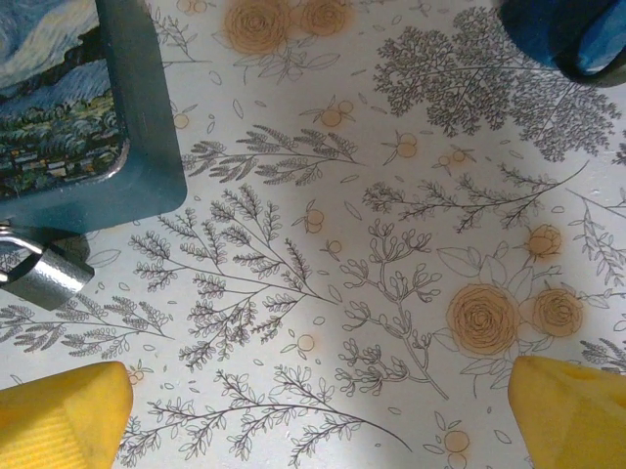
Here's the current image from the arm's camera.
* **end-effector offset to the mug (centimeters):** 13 right, then 8 up, then 15 forward
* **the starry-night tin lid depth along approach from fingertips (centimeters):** 8
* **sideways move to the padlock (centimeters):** 14 left
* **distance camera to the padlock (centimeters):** 19
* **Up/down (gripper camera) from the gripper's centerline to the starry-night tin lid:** up
